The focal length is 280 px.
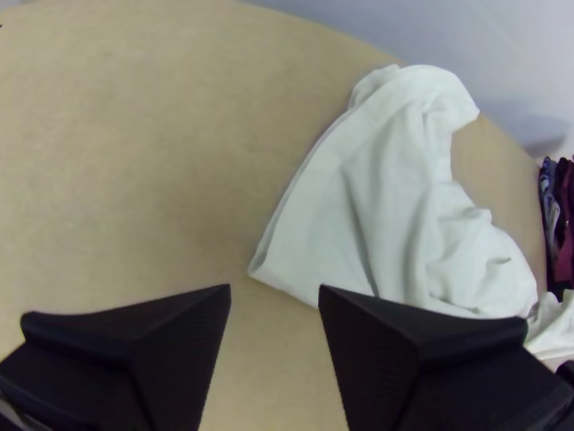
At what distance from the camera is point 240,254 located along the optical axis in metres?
0.16

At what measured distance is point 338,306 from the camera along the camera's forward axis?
0.294 feet

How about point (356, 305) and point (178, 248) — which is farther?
point (178, 248)

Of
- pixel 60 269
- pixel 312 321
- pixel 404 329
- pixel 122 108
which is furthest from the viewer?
pixel 312 321

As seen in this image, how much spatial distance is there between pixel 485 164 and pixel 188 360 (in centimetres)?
39.4

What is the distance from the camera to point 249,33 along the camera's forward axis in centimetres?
18.3

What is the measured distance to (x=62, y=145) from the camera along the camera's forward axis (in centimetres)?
12.5

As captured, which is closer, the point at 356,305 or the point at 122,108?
the point at 356,305

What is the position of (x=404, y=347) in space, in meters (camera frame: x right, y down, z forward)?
(0.025, 0.027, 0.049)

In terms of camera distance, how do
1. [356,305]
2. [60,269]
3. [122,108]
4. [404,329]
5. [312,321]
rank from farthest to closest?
1. [312,321]
2. [122,108]
3. [60,269]
4. [356,305]
5. [404,329]

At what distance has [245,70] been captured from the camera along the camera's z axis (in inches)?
6.99

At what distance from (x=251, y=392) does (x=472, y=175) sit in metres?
0.32

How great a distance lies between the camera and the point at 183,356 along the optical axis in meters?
0.06

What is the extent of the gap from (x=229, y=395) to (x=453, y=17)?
0.42m

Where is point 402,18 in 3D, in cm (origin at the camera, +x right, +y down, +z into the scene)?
(13.3, -22.2, 23.2)

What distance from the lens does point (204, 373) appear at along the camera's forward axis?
76 mm

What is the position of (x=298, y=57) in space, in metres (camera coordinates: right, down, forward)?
(0.011, -0.128, 0.197)

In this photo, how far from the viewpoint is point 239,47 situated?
0.584 ft

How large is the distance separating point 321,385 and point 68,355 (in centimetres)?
18.6

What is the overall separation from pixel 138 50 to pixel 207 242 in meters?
0.14

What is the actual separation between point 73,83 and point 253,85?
0.426 ft

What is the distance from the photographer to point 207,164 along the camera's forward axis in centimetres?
16.1

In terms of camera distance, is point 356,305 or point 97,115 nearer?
point 356,305
